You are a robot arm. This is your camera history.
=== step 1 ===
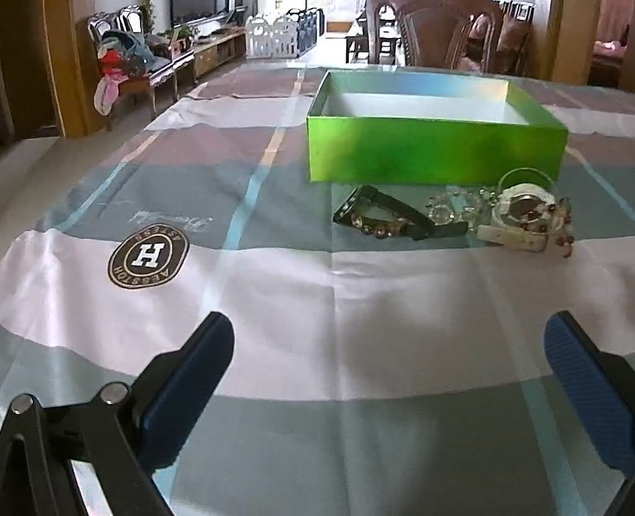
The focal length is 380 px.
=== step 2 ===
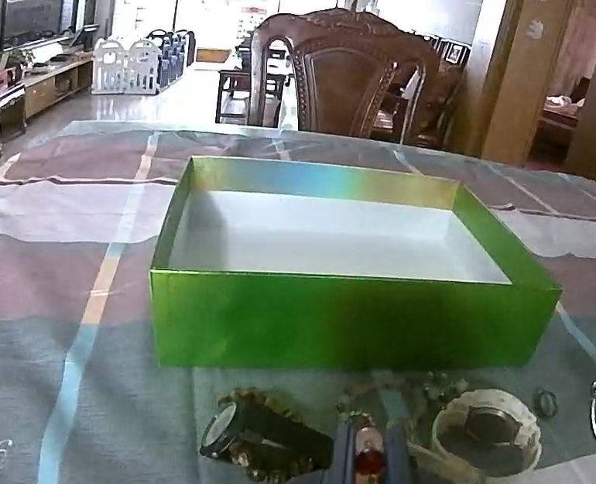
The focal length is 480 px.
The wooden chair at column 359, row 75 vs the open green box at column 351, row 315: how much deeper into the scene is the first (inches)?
The wooden chair at column 359, row 75 sits deeper in the scene than the open green box at column 351, row 315, by 31.6 in.
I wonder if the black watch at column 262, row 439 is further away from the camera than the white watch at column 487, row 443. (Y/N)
N
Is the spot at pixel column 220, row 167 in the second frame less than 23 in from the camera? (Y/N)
Y
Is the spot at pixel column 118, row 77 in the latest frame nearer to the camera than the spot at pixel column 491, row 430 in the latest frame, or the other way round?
Between the spot at pixel column 491, row 430 in the latest frame and the spot at pixel column 118, row 77 in the latest frame, the lens is nearest to the spot at pixel column 491, row 430 in the latest frame.
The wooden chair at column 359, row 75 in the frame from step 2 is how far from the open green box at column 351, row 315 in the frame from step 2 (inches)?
Measured point to point, the open green box at column 351, row 315 in the frame from step 2 and the wooden chair at column 359, row 75 in the frame from step 2 are 36.4 in apart.
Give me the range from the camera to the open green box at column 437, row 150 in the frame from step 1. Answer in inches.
The open green box at column 437, row 150 in the frame from step 1 has a depth from the camera of 13.9 in.
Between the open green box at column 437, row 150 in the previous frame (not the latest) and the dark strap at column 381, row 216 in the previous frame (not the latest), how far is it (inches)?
The 3D distance between the dark strap at column 381, row 216 in the previous frame (not the latest) and the open green box at column 437, row 150 in the previous frame (not the latest) comes to 3.6 in.
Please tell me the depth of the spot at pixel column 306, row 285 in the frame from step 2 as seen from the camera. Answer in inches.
The distance between the lens and the spot at pixel column 306, row 285 in the frame from step 2 is 10.8 in.
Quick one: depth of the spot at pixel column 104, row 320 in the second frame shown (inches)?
The estimated depth of the spot at pixel column 104, row 320 in the second frame shown from the camera is 13.0 in.
